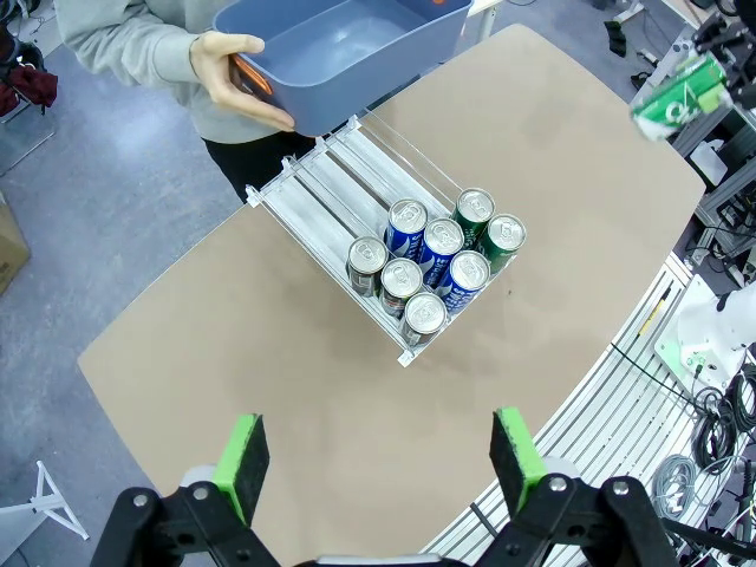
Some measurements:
the black-and-silver can at (403, 274) - width: 47 millimeters
